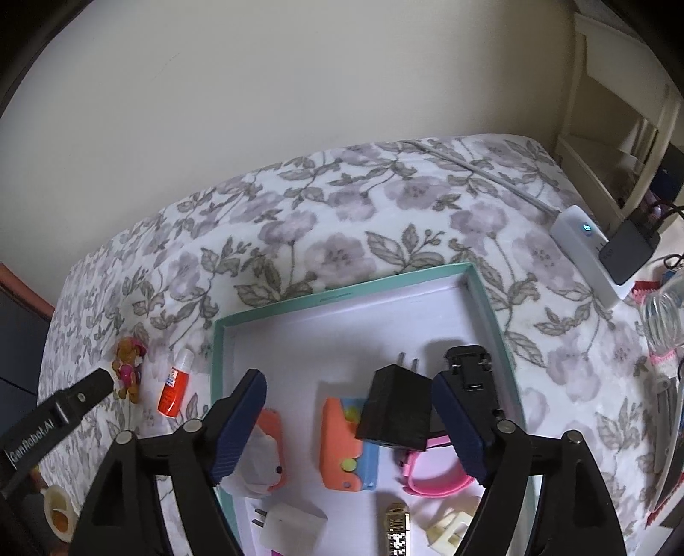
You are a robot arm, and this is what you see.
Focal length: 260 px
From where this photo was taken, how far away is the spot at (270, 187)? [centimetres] 33.7 cm
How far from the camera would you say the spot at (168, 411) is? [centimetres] 20.3 cm
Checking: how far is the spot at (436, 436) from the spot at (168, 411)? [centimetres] 24.6 cm
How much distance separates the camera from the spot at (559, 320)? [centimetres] 18.4 cm
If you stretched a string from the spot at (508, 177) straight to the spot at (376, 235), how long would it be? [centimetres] 20.2 cm
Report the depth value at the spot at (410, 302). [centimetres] 22.0 cm
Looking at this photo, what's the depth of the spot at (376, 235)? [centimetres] 26.2 cm
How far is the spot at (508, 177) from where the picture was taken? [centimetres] 26.7 cm
